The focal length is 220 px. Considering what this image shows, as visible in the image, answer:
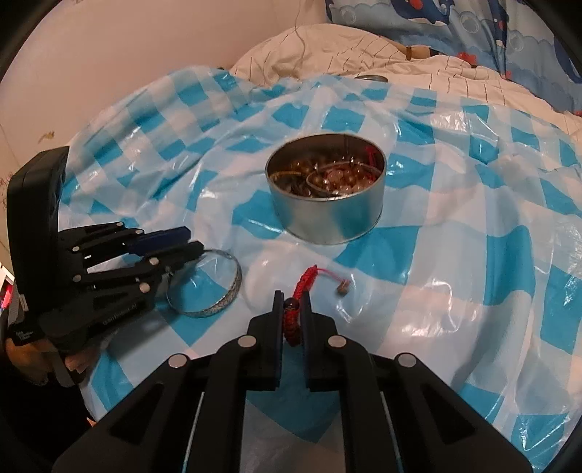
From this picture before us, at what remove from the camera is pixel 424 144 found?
0.766 ft

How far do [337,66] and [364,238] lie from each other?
2.402 feet

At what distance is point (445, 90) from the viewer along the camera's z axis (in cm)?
36.3

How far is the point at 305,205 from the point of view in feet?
0.495

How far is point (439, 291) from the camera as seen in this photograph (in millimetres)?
115

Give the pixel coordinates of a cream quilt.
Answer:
(363, 47)

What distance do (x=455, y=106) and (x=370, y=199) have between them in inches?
16.17

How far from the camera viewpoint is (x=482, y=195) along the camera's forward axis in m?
0.134

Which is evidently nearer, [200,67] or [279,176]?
[279,176]

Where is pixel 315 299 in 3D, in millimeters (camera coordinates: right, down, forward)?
(16, 36, 143)

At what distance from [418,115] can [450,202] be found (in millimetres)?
198

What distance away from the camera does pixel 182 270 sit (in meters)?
0.189

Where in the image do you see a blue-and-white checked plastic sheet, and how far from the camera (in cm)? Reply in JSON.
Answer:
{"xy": [473, 237], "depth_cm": 12.0}

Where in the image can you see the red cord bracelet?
[295, 312]

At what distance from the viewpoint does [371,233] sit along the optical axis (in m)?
0.166

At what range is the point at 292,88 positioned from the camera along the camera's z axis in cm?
48.1

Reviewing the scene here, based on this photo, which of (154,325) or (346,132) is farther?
(346,132)

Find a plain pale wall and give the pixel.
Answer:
[127, 47]

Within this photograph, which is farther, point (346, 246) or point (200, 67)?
point (200, 67)

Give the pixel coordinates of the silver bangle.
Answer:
[205, 284]

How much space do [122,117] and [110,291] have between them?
391mm

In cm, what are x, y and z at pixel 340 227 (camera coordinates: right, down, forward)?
(3.6, -1.2, 16.3)
